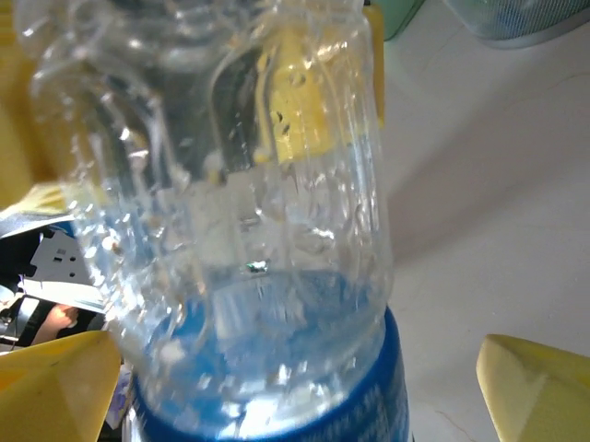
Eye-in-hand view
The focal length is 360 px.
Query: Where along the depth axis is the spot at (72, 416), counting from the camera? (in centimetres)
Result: ~7.7 cm
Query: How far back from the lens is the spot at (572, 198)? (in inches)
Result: ~12.5 in
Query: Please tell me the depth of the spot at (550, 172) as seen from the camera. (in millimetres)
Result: ~341 mm
